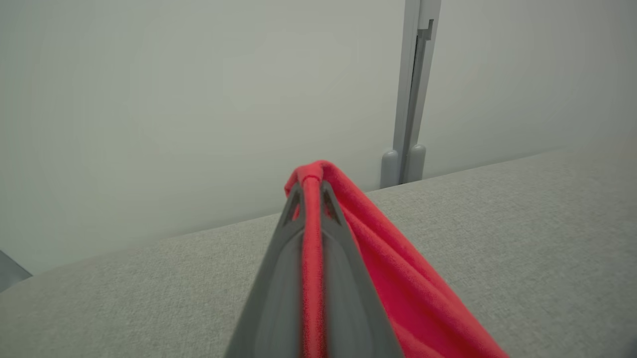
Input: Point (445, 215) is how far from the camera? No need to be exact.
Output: approx. 24 centimeters
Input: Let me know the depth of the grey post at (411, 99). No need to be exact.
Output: approx. 52 centimeters
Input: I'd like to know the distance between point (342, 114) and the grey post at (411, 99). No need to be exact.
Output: approx. 16 centimeters
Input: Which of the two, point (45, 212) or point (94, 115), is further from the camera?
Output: point (45, 212)
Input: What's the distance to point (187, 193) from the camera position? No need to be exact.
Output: approx. 52 centimeters
